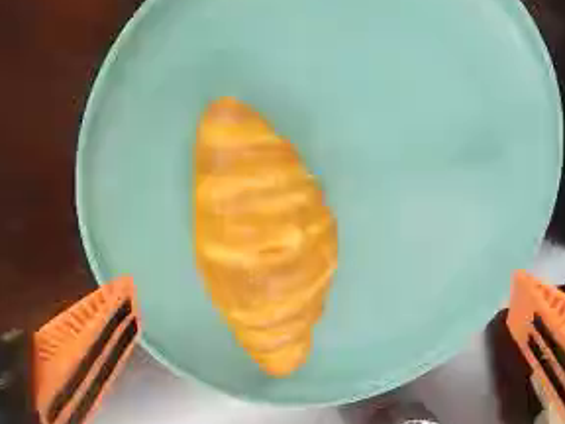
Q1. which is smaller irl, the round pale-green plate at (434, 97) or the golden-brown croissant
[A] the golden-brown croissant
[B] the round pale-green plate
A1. [A] the golden-brown croissant

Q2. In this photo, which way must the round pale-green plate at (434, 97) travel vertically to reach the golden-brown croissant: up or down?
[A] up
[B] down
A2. [B] down

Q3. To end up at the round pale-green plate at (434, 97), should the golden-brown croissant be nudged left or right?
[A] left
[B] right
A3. [B] right

